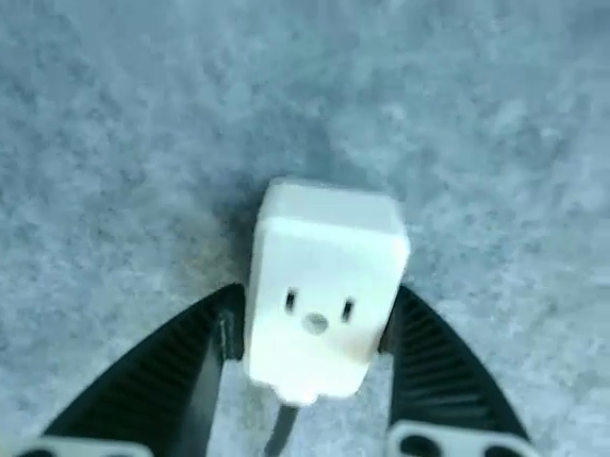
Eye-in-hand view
I'd like to know the width of the white two-prong plug.
Options: 3.2 cm | 5.6 cm
Answer: 3.2 cm
Estimate how far from the lens the white two-prong plug is.
Options: 6.6 cm | 10.4 cm
Answer: 10.4 cm
